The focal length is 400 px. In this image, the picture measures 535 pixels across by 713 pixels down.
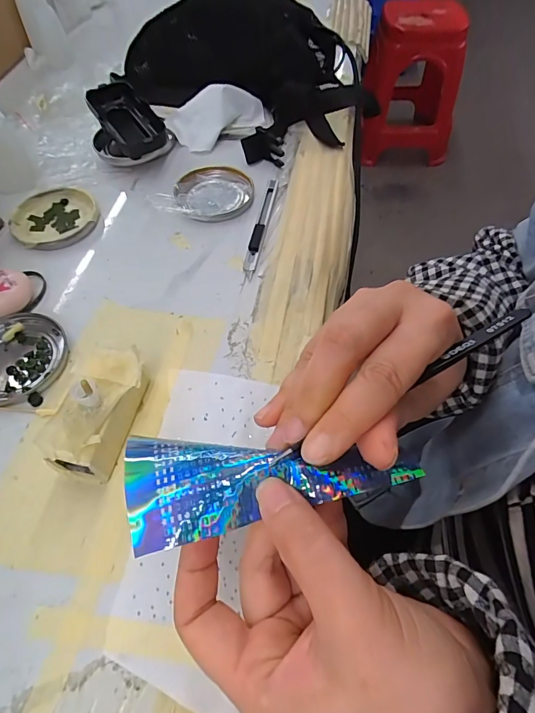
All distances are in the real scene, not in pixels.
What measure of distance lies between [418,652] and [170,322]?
0.265 meters

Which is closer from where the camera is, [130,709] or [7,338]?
[130,709]

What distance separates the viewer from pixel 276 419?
188 mm

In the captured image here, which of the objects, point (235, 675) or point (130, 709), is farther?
point (130, 709)

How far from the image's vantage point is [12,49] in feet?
2.007

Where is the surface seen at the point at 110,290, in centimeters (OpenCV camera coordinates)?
(-13.7, -5.7, 35.0)

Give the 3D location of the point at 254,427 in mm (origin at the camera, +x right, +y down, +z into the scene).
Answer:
(-9, 48, 271)

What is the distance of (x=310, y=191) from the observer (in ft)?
1.328

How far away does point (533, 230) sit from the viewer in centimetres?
30.0

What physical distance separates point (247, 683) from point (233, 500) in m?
0.061

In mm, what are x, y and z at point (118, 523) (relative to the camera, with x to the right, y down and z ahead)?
(-90, 102, 242)

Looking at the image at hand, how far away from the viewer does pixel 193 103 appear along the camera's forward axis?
1.578 ft

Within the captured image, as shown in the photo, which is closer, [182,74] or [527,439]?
[527,439]

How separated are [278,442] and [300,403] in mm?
23

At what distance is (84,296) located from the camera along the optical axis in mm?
345

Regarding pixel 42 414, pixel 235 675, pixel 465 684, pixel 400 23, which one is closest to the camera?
pixel 465 684

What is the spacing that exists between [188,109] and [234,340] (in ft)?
1.102

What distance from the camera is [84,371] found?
26.4cm

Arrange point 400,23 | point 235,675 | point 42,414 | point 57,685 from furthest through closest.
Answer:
1. point 400,23
2. point 42,414
3. point 57,685
4. point 235,675

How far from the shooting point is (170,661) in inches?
7.94

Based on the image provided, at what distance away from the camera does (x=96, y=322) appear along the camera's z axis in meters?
0.322

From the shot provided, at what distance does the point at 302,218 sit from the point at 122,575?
321 mm

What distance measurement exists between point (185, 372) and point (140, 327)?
0.059 m
